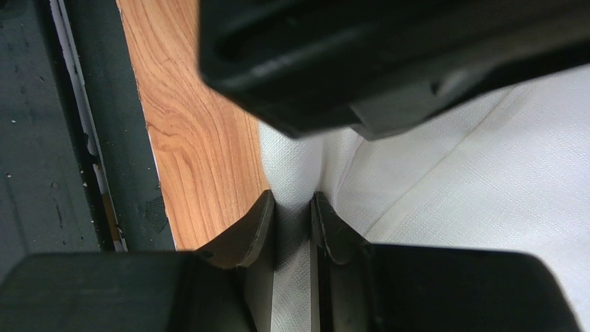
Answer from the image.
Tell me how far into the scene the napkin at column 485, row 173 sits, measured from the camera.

6.1 inches

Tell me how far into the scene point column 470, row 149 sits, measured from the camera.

6.1 inches

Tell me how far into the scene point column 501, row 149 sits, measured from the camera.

6.0 inches

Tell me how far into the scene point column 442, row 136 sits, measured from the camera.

6.0 inches

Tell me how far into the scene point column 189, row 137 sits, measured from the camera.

6.1 inches

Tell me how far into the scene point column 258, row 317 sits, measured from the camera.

2.8 inches

